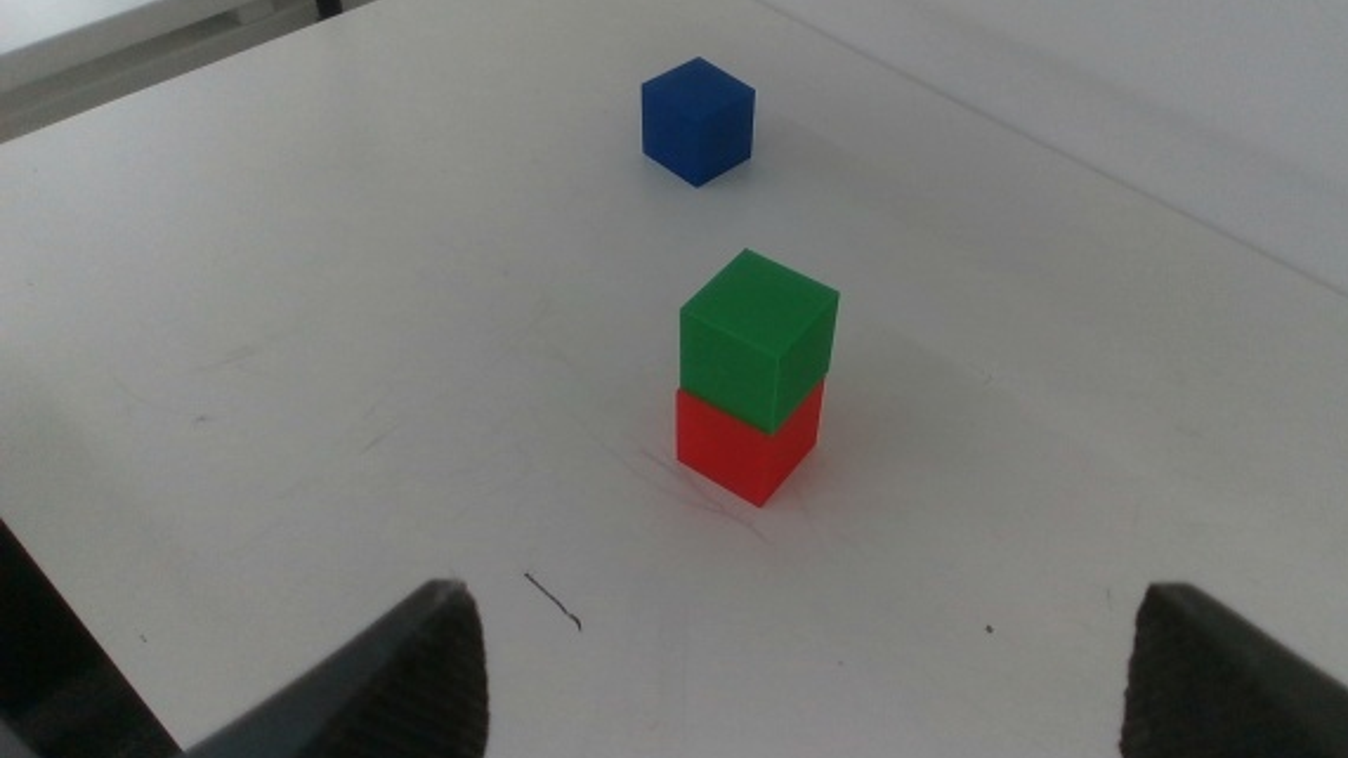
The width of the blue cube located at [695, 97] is 7.0 centimeters.
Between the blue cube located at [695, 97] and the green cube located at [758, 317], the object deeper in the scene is the blue cube.
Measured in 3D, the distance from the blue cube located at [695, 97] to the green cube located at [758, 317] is 27.1 centimeters.
